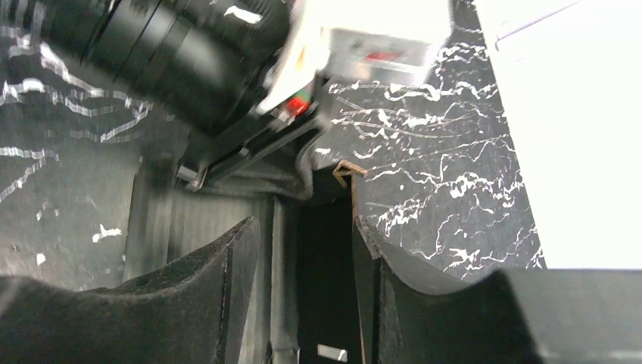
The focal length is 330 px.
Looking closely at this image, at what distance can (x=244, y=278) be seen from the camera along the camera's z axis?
12.5cm

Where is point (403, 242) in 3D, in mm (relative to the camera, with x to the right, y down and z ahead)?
(90, 62, 360)

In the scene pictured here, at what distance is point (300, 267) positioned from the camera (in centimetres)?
27.9

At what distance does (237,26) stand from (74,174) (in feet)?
0.50

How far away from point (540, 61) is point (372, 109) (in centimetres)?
33.4

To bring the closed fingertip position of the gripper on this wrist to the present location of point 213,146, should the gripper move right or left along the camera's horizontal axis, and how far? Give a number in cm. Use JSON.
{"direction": "left", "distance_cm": 4.5}

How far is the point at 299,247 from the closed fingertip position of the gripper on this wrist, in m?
0.14

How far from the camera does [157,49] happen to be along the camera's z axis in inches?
5.11

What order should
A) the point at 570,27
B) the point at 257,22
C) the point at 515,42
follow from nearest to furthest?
the point at 257,22 → the point at 570,27 → the point at 515,42

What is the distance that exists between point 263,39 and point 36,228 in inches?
7.00

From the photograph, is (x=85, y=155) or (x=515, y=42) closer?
(x=85, y=155)

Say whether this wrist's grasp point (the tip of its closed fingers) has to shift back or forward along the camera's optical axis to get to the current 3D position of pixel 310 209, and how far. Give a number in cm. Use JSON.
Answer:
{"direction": "forward", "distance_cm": 12.0}

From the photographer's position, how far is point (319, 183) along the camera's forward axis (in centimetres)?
23.7

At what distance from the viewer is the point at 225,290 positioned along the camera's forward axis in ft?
0.33

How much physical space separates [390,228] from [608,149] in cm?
36.4

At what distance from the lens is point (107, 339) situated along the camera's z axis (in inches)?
1.96

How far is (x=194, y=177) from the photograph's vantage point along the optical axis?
184 mm

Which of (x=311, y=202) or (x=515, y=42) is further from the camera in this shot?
(x=515, y=42)

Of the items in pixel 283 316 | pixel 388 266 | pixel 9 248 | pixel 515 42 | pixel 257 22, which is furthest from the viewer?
pixel 515 42

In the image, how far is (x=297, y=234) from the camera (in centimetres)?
28.8

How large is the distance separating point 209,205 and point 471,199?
0.35 metres

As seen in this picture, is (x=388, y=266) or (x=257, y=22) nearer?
(x=388, y=266)

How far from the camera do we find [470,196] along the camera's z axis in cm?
44.4

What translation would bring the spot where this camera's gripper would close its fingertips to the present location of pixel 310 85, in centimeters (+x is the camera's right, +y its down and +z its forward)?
(0.3, -6.1, -0.8)

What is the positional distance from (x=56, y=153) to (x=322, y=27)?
196 millimetres

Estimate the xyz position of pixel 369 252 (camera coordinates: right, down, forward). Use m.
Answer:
(0.016, 0.022, 0.107)

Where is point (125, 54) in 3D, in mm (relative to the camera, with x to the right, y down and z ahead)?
(-77, -51, 128)
